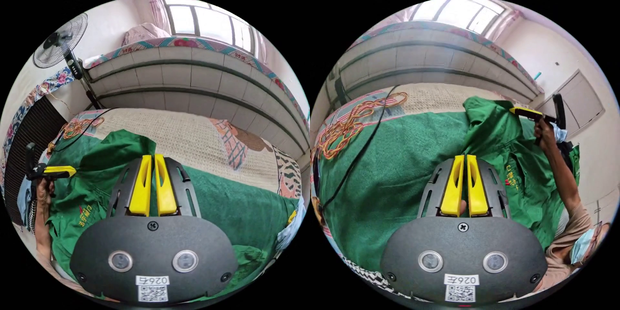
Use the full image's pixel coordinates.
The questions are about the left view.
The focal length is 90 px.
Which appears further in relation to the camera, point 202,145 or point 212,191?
point 202,145

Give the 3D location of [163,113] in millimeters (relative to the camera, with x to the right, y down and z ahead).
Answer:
(37, -225, 428)

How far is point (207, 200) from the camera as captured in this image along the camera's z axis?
7.93 inches

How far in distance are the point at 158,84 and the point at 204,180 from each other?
945mm

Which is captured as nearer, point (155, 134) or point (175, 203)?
point (175, 203)

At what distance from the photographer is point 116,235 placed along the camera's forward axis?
39 millimetres

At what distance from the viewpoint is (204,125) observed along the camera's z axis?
0.346m

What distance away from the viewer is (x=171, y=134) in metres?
0.344

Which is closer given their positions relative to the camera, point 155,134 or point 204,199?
point 204,199

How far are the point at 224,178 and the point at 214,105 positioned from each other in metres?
0.848

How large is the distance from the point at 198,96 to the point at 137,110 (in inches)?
25.70

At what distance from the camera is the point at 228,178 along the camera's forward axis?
232 mm

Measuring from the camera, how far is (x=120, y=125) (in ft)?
1.407

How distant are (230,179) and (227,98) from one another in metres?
0.813

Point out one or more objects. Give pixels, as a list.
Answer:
- standing fan [60,37]
- wide window [206,22]
- tiled ledge [193,77]
- dark headboard [35,129]

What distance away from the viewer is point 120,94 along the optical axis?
36.60 inches

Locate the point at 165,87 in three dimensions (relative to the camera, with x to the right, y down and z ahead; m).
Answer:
(0.089, -0.696, 0.742)

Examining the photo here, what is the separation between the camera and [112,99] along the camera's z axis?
103.3 cm
